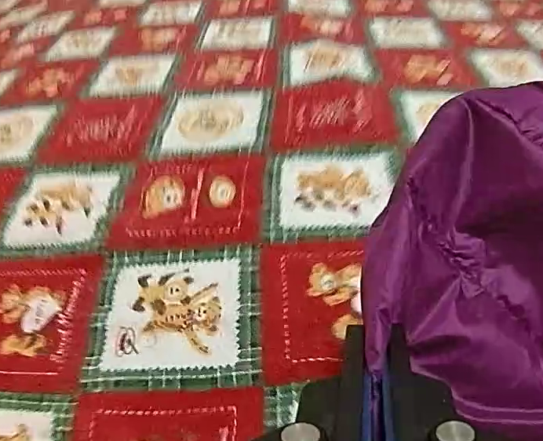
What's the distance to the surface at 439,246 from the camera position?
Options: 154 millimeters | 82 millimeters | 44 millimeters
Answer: 154 millimeters
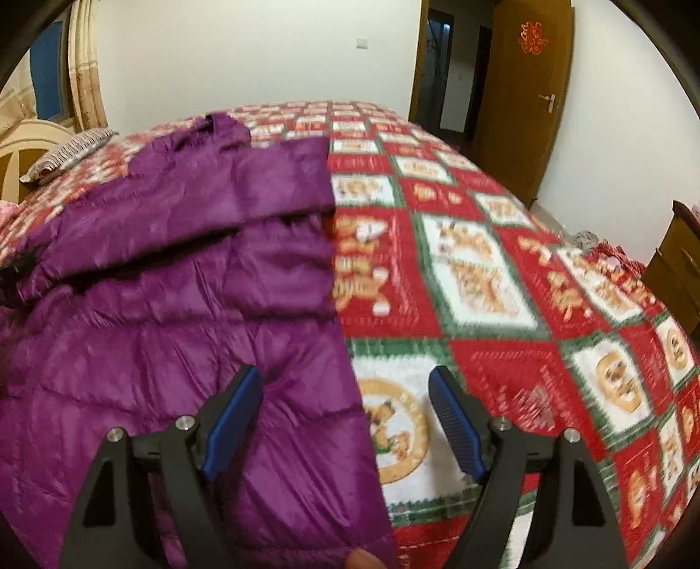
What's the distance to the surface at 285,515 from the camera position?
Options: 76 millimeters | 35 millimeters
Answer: 76 millimeters
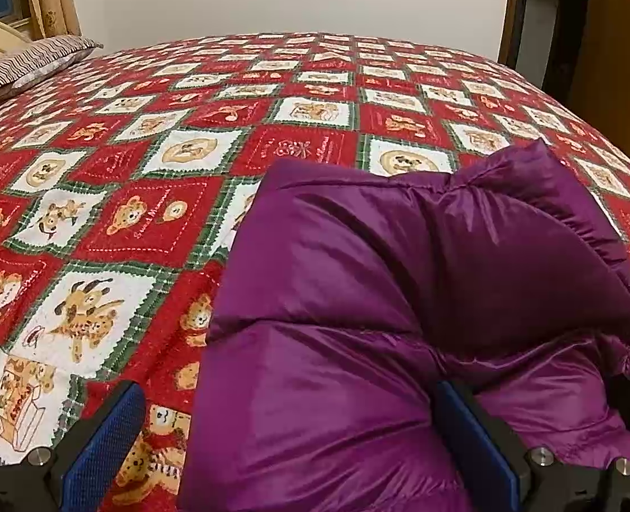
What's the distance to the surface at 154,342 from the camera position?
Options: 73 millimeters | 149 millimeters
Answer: 149 millimeters
